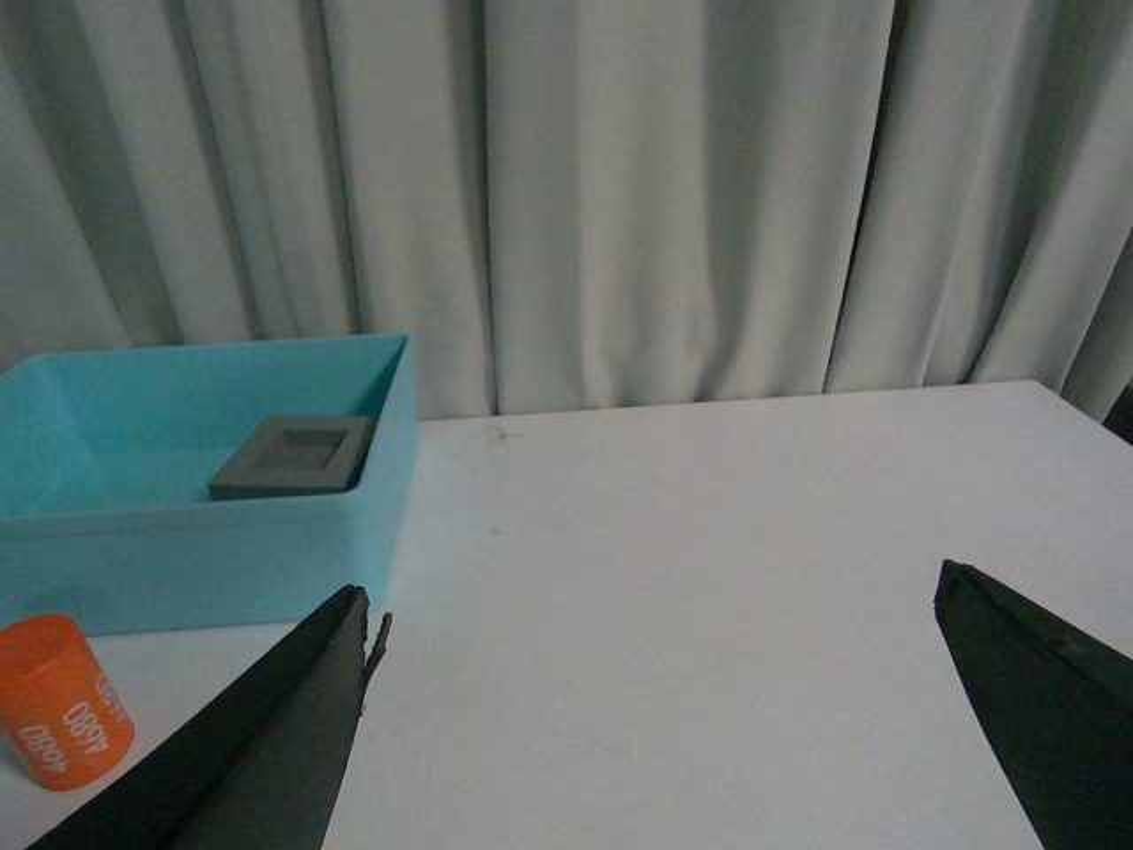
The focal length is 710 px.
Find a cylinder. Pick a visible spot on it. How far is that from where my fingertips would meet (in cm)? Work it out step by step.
Where the fingertips would meet: at (622, 592), depth ≈ 10.0 cm
Cylinder: at (59, 700), depth ≈ 33.9 cm
Forward = object depth − fingertip depth = 33.9 − 10.0 = 23.9 cm
Right of the fingertips ≈ -25.5 cm
Down from the fingertips ≈ 10.7 cm
Distance = √(forward² + right² + down²) = √(23.9² + (-25.5)² + 10.7²) = 36.6 cm
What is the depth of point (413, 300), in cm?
61.3
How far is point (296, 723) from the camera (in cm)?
7.8
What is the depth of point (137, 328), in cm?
61.7
